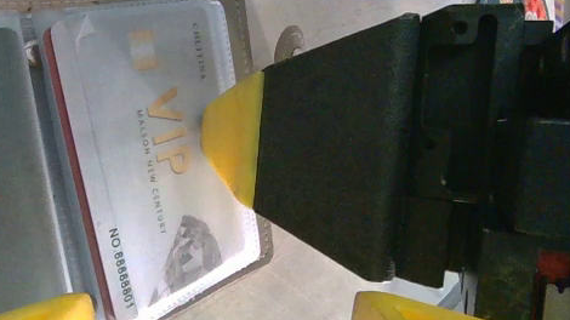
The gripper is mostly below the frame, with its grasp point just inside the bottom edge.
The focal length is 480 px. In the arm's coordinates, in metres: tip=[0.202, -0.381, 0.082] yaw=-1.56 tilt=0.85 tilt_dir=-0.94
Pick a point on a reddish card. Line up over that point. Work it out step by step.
Reddish card: at (90, 229)
Going straight down, the gripper lands at: (94, 267)
Offset right in the picture ≈ -0.002 m
Offset up in the picture ≈ 0.010 m
Picture right, in the arm's axes = (cos(yaw), sin(yaw)) = (cos(-1.56), sin(-1.56)) = (0.011, -1.000)
Picture up, in the arm's axes = (-sin(yaw), cos(yaw)) = (1.000, 0.011)
Move = offset right × picture right + offset up × picture up = -0.002 × (0.011, -1.000) + 0.010 × (1.000, 0.011) = (0.010, 0.002) m
Goal = tip + move = (0.202, -0.381) + (0.010, 0.002) = (0.212, -0.379) m
Distance to move = √(0.010² + 0.002²) = 0.010 m
Lined up already (within 0.02 m)? 0.010 < 0.02, so yes
